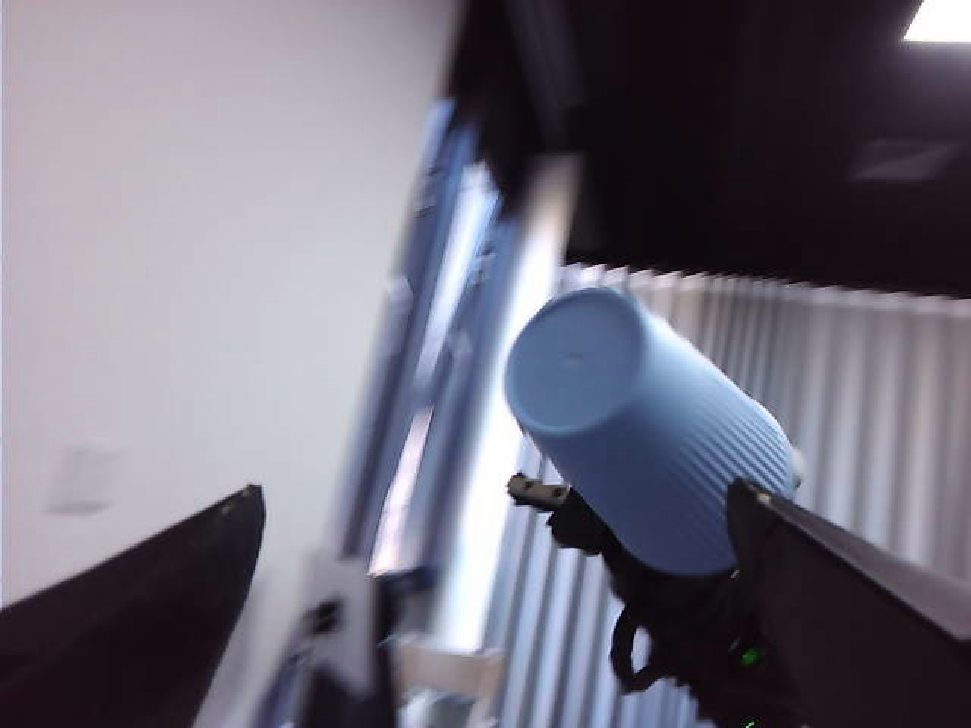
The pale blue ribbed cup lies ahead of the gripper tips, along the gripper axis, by 0.108 meters.
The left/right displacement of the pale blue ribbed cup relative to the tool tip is 0.051 meters to the right.
